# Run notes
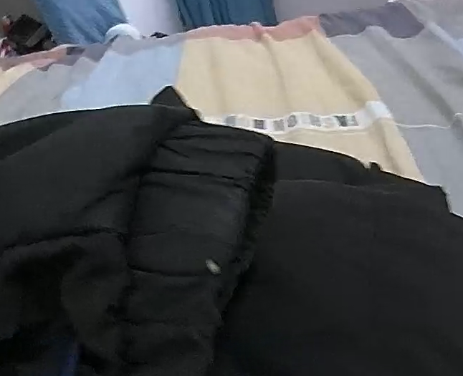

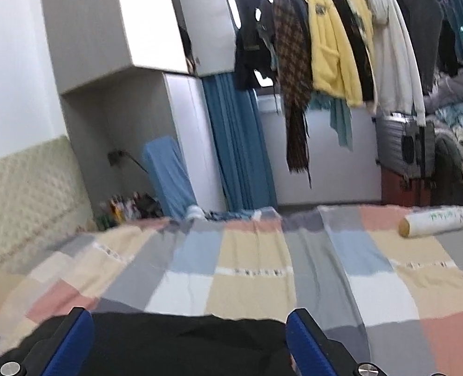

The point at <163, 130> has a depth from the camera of 157.1 centimetres.
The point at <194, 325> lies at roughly 41.7 centimetres from the camera.
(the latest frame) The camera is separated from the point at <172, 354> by 34.4 centimetres.
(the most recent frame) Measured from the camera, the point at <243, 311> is 63.7 centimetres away.
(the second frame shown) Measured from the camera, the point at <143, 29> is 124.3 centimetres away.
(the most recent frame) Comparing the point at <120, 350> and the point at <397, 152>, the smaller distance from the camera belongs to the point at <120, 350>.
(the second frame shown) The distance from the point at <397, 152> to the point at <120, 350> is 204.3 centimetres.
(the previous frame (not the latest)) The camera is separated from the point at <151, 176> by 12.7 centimetres.
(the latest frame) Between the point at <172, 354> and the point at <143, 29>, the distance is 142.0 centimetres.
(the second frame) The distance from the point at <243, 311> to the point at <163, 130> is 119.7 centimetres.
